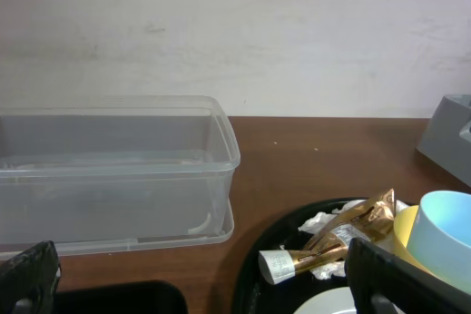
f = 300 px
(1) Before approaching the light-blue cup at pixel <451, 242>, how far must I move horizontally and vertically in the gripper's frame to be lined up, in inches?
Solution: Move 7.4 inches right and 3.4 inches down.
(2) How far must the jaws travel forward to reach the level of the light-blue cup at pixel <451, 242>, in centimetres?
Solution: The light-blue cup at pixel <451, 242>: 9.8 centimetres.
